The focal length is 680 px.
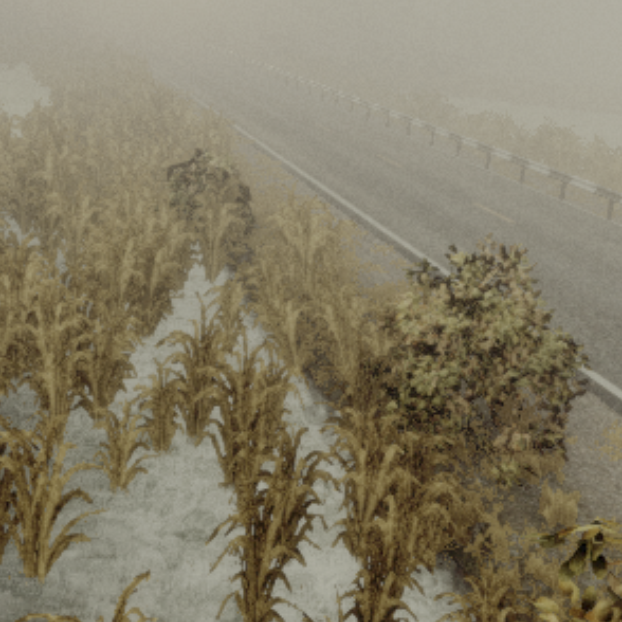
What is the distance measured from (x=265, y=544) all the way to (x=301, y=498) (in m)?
0.97

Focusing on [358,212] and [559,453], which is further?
[358,212]

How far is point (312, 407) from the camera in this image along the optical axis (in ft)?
32.0

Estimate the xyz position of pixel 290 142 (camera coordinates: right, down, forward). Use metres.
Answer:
(-0.70, -6.23, 24.09)

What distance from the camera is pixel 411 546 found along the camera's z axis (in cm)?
608

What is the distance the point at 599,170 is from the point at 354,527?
61.0 feet

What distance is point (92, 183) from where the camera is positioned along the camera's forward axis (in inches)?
660

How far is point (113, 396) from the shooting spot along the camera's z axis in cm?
921

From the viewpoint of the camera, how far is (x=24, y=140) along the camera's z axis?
1549 cm

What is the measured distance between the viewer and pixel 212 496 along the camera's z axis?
811cm

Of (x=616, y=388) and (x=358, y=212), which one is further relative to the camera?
(x=358, y=212)

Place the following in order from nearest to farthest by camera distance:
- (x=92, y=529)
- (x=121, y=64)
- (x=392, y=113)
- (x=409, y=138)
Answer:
(x=92, y=529) → (x=409, y=138) → (x=392, y=113) → (x=121, y=64)

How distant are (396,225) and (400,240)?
1.02 m

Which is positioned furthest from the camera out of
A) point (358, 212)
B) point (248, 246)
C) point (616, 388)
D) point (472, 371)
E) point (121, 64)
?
point (121, 64)

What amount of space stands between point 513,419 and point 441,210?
10.2m

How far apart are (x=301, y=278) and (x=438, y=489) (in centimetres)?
594

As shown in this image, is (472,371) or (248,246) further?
(248,246)

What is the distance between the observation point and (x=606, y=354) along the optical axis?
10871mm

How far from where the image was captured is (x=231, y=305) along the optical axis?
10.4 metres
